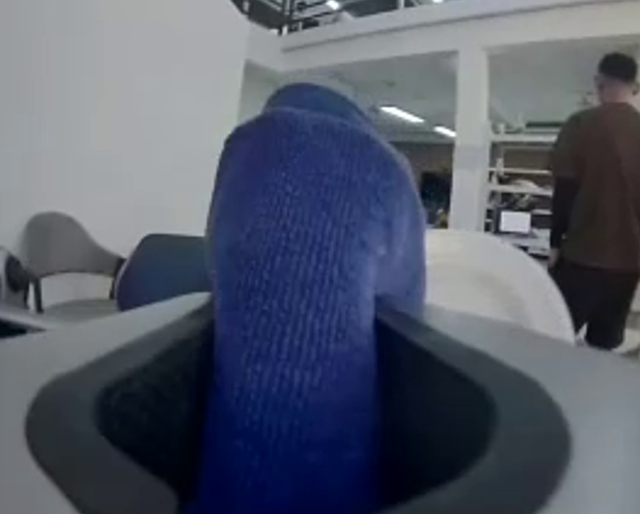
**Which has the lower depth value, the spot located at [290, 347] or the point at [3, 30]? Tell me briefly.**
Should be the spot located at [290, 347].

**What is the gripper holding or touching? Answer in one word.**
Fabric

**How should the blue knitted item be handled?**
Grip gently, avoid snagging the knit

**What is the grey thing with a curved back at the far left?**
A chair

